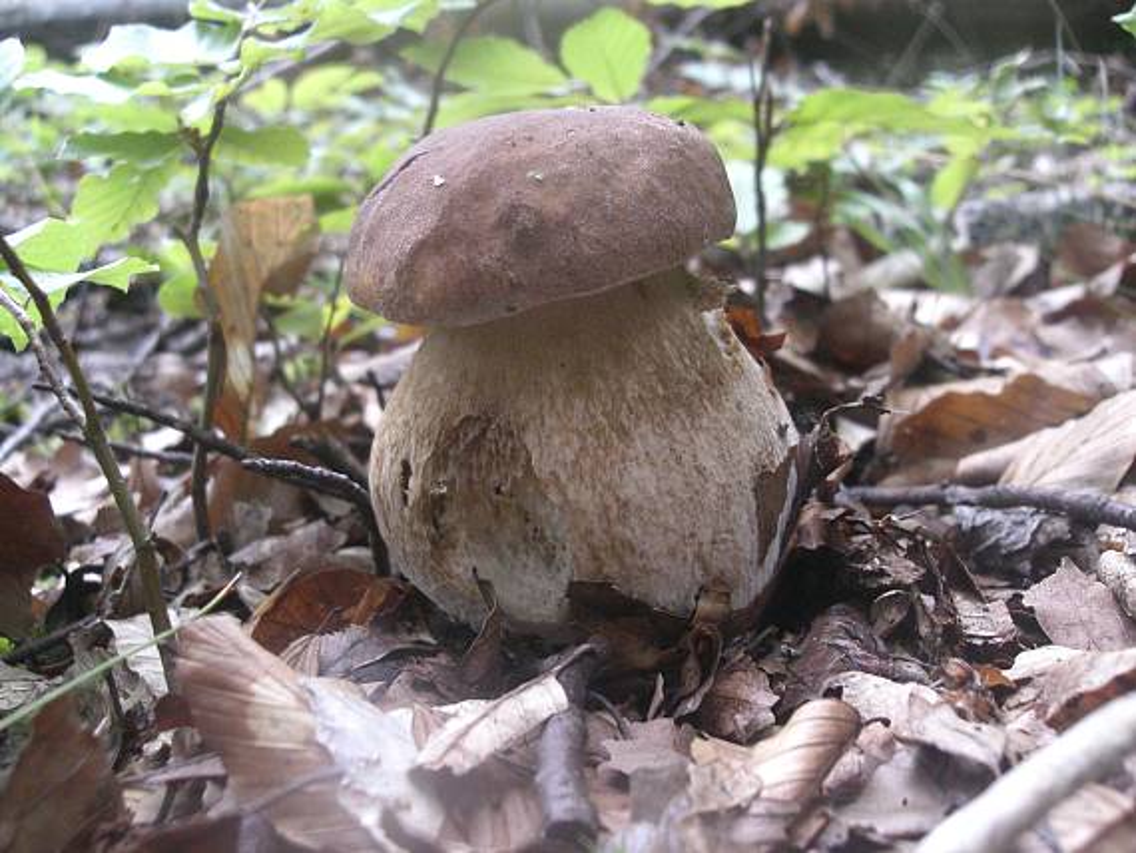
how far apart the brown mushroom cap @ column 533, row 212 and the thin twig @ column 214, row 319
Options: 216 mm | 42 mm | 125 mm | 72 mm
125 mm

Depth of the mushroom @ column 568, row 371 from the viewer?
Options: 154 mm | 337 mm
337 mm

How much farther away does the dry brown leaf @ column 250, row 276 sit than the brown mushroom cap @ column 533, row 212?
Options: 125 mm | 214 mm
125 mm

